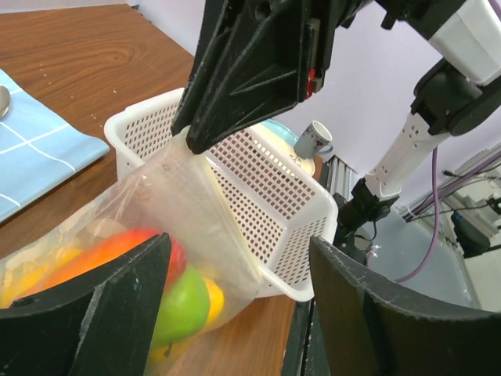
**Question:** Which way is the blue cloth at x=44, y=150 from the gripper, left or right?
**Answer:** left

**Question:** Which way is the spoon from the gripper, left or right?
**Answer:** left

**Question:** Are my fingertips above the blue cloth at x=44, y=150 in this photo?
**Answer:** no

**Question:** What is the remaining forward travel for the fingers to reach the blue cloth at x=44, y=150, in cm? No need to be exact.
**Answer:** 24 cm

